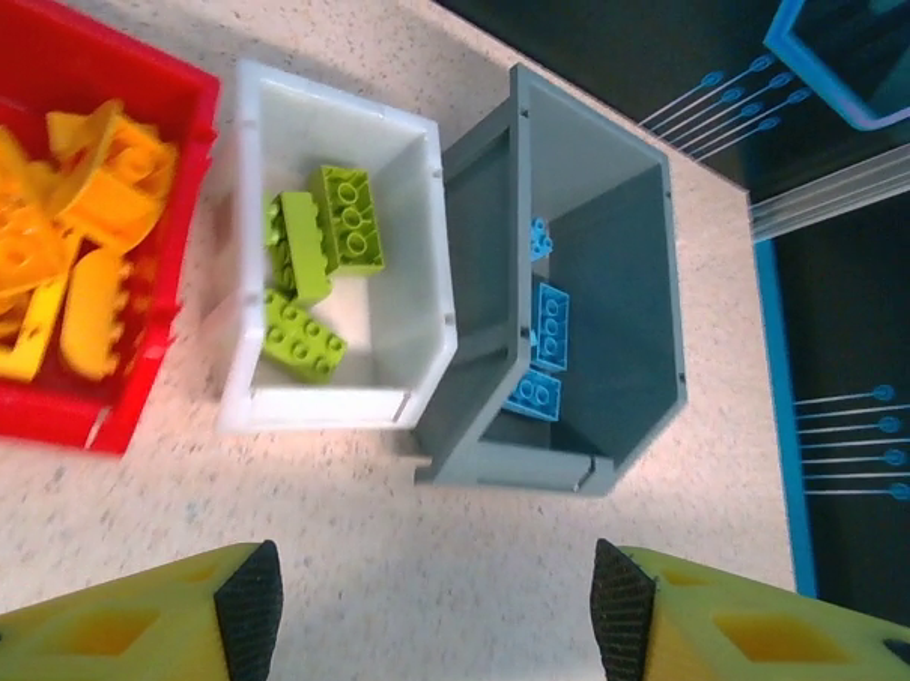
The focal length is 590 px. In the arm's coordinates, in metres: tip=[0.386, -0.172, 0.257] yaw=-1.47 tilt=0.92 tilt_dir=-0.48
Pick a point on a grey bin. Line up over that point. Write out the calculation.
Grey bin: pixel (474, 436)
Going straight down, the gripper lands at: (143, 529)
Gap right in the picture ~ 0.152 m
Gap up in the picture ~ 0.052 m
Picture right, in the arm's axes = (cos(yaw), sin(yaw)) = (cos(-1.47), sin(-1.47)) = (0.101, -0.995)
Picture up, in the arm's axes = (-sin(yaw), cos(yaw)) = (0.995, 0.101)
Move = gap right * picture right + gap up * picture up = 0.152 * (0.101, -0.995) + 0.052 * (0.995, 0.101) = (0.067, -0.146) m
Goal = tip + move = (0.386, -0.172) + (0.067, -0.146) = (0.453, -0.318) m
Length of the move = sqrt(0.067**2 + (-0.146)**2) = 0.161 m
Lined up already (within 0.02 m)? 0.161 >= 0.02, so no
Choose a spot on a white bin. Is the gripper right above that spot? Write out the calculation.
White bin: pixel (331, 406)
Going straight down, the gripper lands at: (143, 529)
Gap right in the picture ~ 0.080 m
Gap up in the picture ~ 0.065 m
Picture right, in the arm's axes = (cos(yaw), sin(yaw)) = (cos(-1.47), sin(-1.47)) = (0.101, -0.995)
Picture up, in the arm's axes = (-sin(yaw), cos(yaw)) = (0.995, 0.101)
Move = gap right * picture right + gap up * picture up = 0.080 * (0.101, -0.995) + 0.065 * (0.995, 0.101) = (0.073, -0.073) m
Goal = tip + move = (0.386, -0.172) + (0.073, -0.073) = (0.459, -0.245) m
Length of the move = sqrt(0.073**2 + (-0.073)**2) = 0.103 m
Lined up (within 0.02 m)? 0.103 >= 0.02, so no
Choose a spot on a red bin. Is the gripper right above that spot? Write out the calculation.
Red bin: pixel (38, 414)
Going straight down, the gripper lands at: (143, 529)
Gap right in the picture ~ -0.053 m
Gap up in the picture ~ 0.048 m
Picture right, in the arm's axes = (cos(yaw), sin(yaw)) = (cos(-1.47), sin(-1.47)) = (0.101, -0.995)
Picture up, in the arm's axes = (-sin(yaw), cos(yaw)) = (0.995, 0.101)
Move = gap right * picture right + gap up * picture up = -0.053 * (0.101, -0.995) + 0.048 * (0.995, 0.101) = (0.042, 0.058) m
Goal = tip + move = (0.386, -0.172) + (0.042, 0.058) = (0.428, -0.114) m
Length of the move = sqrt(0.042**2 + 0.058**2) = 0.072 m
Lined up (within 0.02 m)? 0.072 >= 0.02, so no
